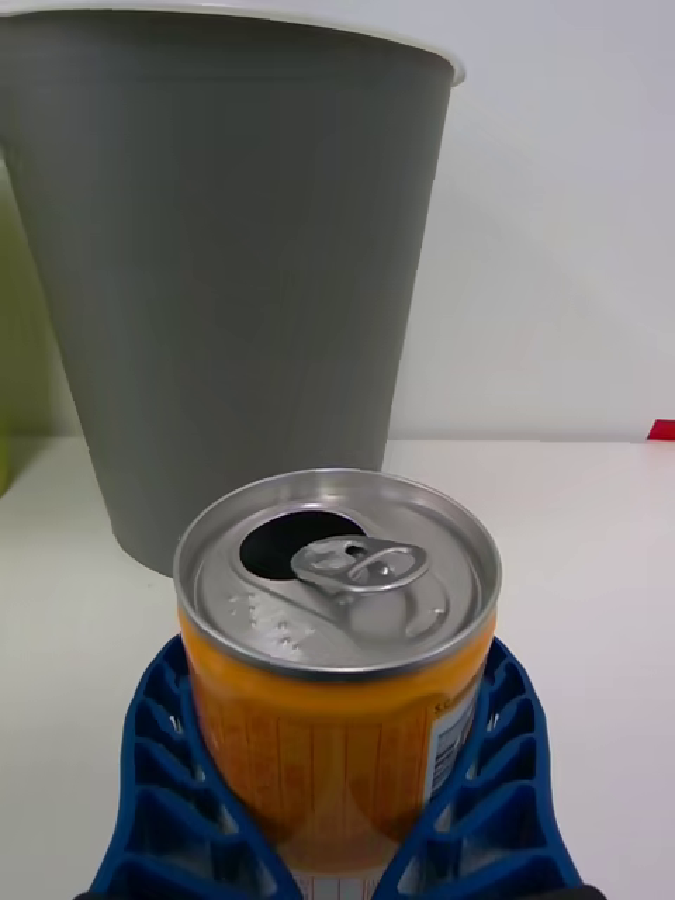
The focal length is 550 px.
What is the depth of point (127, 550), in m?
0.295
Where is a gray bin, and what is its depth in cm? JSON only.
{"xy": [214, 255], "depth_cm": 19.3}
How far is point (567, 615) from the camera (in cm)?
26.8
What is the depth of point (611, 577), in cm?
29.5
